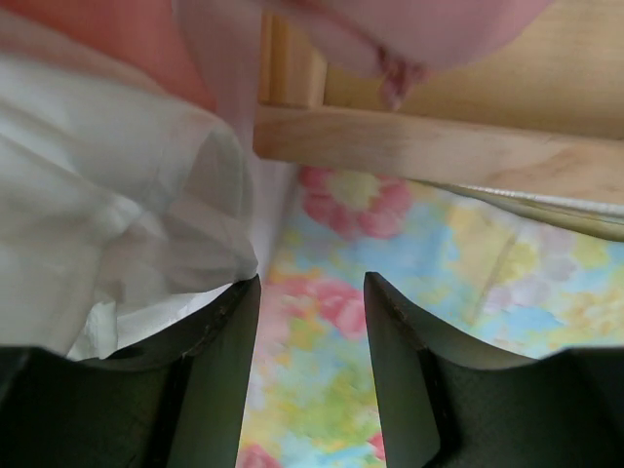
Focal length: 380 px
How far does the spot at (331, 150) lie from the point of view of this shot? 4.4 in.
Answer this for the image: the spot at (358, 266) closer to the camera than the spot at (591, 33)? No.
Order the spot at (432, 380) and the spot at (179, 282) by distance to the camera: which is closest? The spot at (432, 380).
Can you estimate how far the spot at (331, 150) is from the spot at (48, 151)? 3.3 in.
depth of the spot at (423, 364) 2.8 in.
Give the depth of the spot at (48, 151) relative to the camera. 4.5 in.
